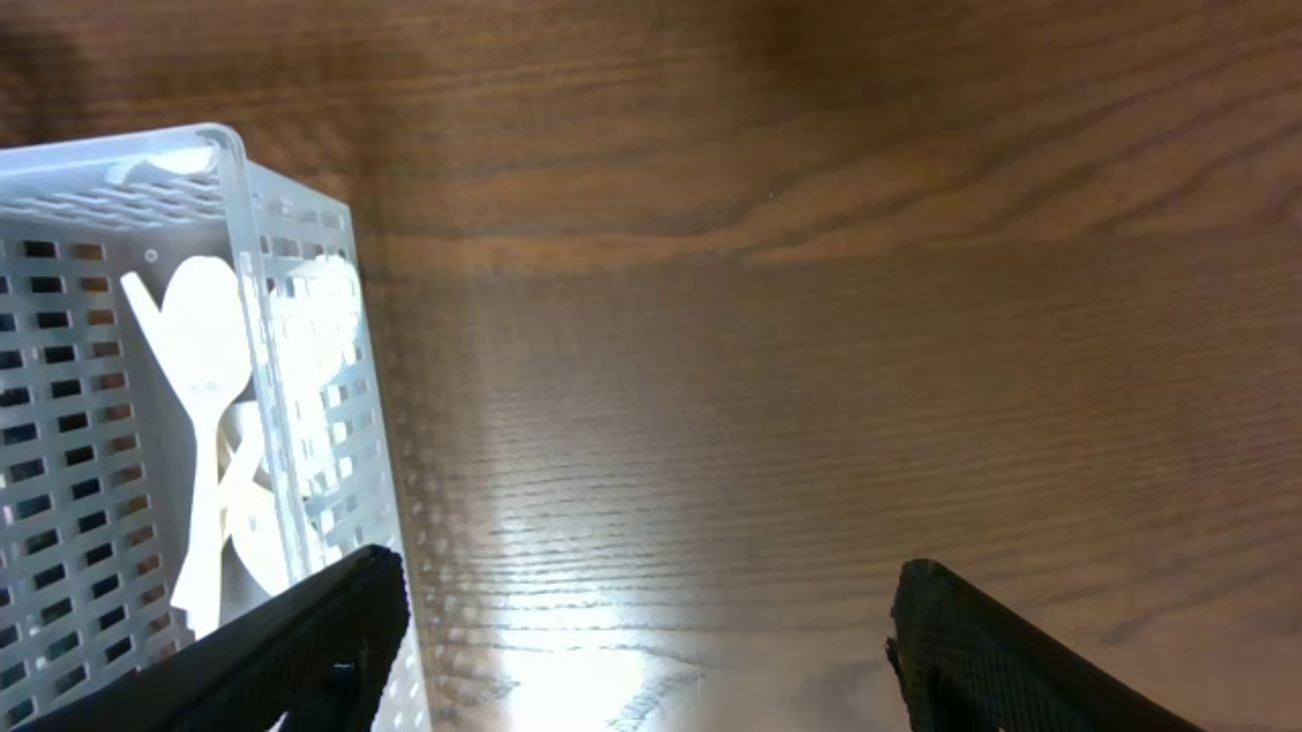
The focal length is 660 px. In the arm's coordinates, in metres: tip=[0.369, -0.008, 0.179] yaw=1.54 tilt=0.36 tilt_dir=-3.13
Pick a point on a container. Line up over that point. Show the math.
Container: pixel (133, 202)
Going straight down, the gripper lands at: (653, 413)
Offset right in the image ≈ -0.187 m
Offset up in the image ≈ 0.081 m
Image right, in the arm's axes = (cos(yaw), sin(yaw)) = (cos(1.54), sin(1.54)) = (0.031, 1.000)
Image up, in the arm's axes = (-sin(yaw), cos(yaw)) = (-1.000, 0.031)
Move = offset right × image right + offset up × image up = -0.187 × (0.031, 1.000) + 0.081 × (-1.000, 0.031) = (-0.087, -0.184) m
Goal = tip + move = (0.369, -0.008) + (-0.087, -0.184) = (0.282, -0.192) m
Distance to move = √((-0.087)² + (-0.184)²) = 0.204 m
Lined up before the move (within 0.02 m)? 0.204 ≥ 0.02, so no
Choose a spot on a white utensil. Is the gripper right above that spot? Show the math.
White utensil: pixel (196, 338)
Going straight down, the gripper lands at: (653, 413)
Offset right in the image ≈ -0.186 m
Offset up in the image ≈ 0.031 m
Image right, in the arm's axes = (cos(yaw), sin(yaw)) = (cos(1.54), sin(1.54)) = (0.031, 1.000)
Image up, in the arm's axes = (-sin(yaw), cos(yaw)) = (-1.000, 0.031)
Move = offset right × image right + offset up × image up = -0.186 × (0.031, 1.000) + 0.031 × (-1.000, 0.031) = (-0.037, -0.185) m
Goal = tip + move = (0.369, -0.008) + (-0.037, -0.185) = (0.332, -0.193) m
Distance to move = √((-0.037)² + (-0.185)²) = 0.189 m
Lined up (within 0.02 m)? 0.189 ≥ 0.02, so no
